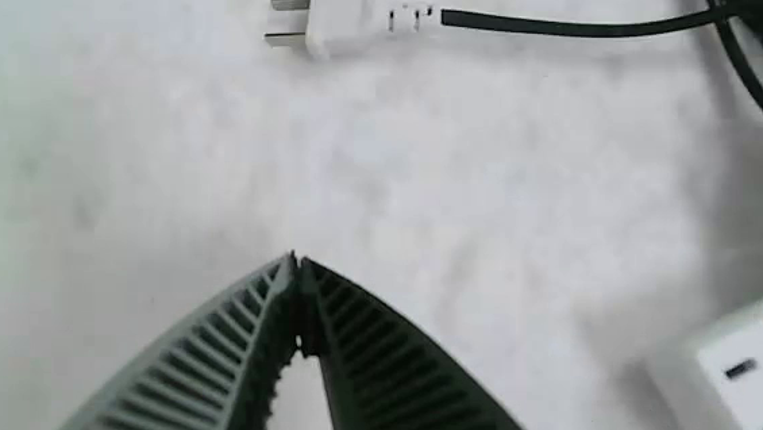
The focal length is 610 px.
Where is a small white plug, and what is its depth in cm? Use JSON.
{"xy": [330, 20], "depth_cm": 15.9}
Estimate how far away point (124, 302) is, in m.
0.156
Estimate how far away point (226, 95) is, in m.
0.168
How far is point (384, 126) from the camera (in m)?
0.159
